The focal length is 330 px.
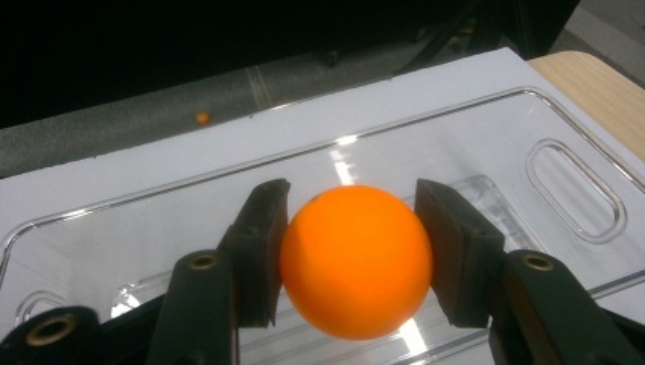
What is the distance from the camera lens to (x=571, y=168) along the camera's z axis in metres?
0.223

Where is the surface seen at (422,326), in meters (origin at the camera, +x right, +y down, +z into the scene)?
(0.053, 0.076, 0.173)

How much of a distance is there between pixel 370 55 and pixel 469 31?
0.403m

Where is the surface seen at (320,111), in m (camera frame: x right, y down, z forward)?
(-0.001, -0.059, 0.276)

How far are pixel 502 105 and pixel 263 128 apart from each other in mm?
171

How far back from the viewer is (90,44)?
0.991m

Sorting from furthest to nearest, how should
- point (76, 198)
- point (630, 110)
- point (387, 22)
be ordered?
point (387, 22)
point (630, 110)
point (76, 198)

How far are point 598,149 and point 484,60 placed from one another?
0.609 feet

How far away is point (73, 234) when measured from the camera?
149 millimetres

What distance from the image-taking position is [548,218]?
206 mm

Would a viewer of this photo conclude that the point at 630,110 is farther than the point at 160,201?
Yes

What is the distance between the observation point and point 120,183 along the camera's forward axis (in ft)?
0.793

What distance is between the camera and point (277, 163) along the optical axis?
0.510ft

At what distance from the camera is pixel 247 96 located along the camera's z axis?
4.178 ft

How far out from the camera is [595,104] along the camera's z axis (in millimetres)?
292

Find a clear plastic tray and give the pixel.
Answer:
(473, 145)

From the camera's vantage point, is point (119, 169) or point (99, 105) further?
point (99, 105)

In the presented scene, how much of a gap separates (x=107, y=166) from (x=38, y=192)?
0.158 ft
